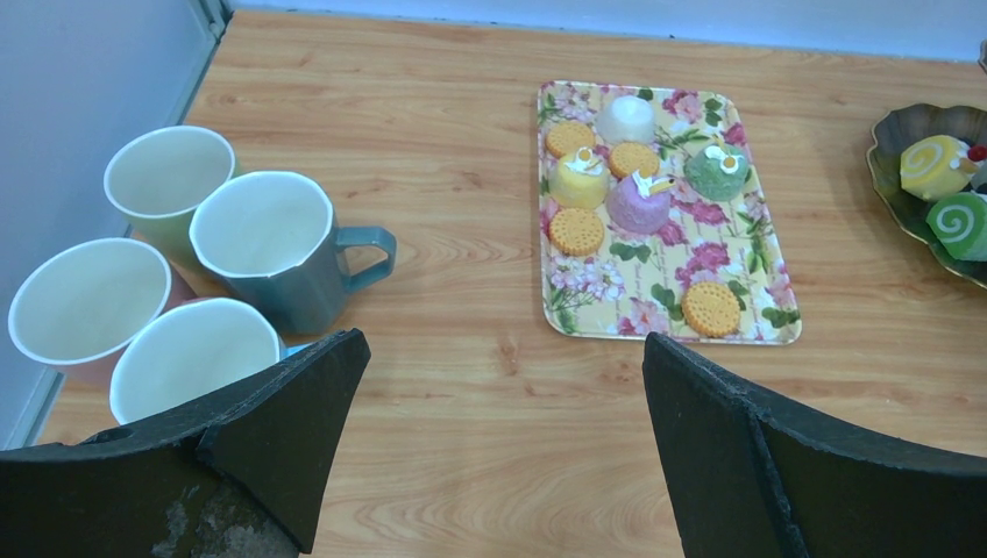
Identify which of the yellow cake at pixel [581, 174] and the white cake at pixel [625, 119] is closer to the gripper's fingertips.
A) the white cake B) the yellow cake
B
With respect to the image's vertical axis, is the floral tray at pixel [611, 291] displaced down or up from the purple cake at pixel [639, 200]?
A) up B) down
B
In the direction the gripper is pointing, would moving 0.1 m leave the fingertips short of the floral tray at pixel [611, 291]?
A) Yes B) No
A
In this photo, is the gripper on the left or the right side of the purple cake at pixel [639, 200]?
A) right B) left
B
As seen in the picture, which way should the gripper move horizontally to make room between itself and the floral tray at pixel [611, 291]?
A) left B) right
A
